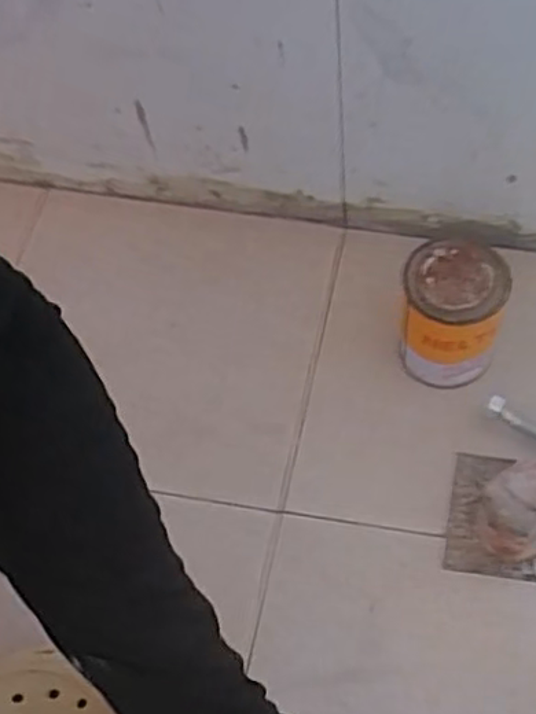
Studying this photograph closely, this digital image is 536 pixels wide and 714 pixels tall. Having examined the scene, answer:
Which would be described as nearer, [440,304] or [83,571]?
[83,571]

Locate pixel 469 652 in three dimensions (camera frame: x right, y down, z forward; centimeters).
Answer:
(14.6, 21.4, 53.6)

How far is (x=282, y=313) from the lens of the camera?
0.704 metres

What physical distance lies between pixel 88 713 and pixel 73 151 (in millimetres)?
481

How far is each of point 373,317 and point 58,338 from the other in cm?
34.1

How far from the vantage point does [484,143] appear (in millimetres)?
617

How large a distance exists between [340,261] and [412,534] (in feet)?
0.835

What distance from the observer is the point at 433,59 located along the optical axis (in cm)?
56.4

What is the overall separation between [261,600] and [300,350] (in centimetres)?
21.8

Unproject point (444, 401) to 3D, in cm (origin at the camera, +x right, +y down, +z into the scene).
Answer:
(14.7, 3.7, 63.9)

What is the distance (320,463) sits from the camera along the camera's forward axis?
0.632m

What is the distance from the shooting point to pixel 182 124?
68.8 centimetres

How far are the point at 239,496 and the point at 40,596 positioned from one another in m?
0.259

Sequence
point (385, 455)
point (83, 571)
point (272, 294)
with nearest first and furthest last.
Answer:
point (83, 571) < point (385, 455) < point (272, 294)

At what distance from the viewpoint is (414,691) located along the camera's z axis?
52.7cm

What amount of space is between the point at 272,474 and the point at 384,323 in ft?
0.532

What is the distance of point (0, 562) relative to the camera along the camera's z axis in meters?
0.384

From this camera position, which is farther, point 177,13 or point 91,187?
point 91,187

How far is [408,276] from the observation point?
598 millimetres

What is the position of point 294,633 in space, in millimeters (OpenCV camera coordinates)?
(20, 205, 562)

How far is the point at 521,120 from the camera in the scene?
0.590m

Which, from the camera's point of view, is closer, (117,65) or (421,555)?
(421,555)

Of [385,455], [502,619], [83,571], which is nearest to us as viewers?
[83,571]
